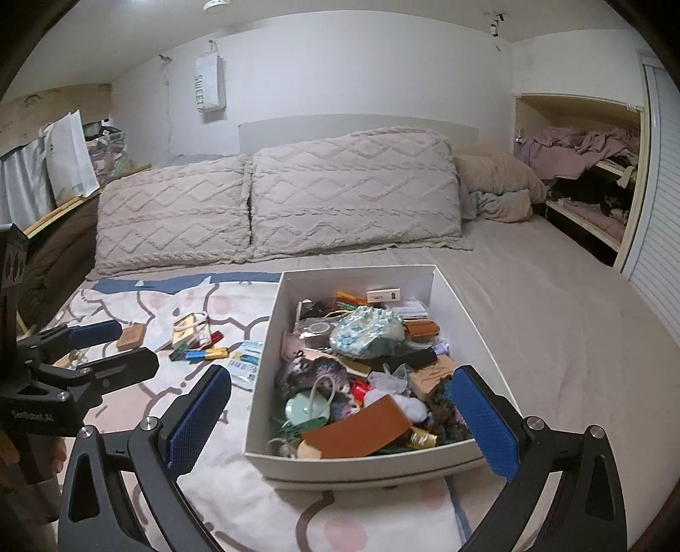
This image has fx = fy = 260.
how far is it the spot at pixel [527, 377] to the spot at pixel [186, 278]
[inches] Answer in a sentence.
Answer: The distance of the spot at pixel [527, 377] from the spot at pixel [186, 278] is about 31.3in.
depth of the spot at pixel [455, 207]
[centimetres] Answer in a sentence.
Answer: The camera sees the spot at pixel [455, 207] at a depth of 75.2cm.
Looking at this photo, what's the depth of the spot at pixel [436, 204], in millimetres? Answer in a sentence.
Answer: The z-distance from the camera to the spot at pixel [436, 204] is 739mm.
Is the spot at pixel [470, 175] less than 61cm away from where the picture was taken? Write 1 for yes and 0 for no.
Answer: 0
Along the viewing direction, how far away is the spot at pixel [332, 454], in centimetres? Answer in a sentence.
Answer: The camera sees the spot at pixel [332, 454] at a depth of 21.4cm.
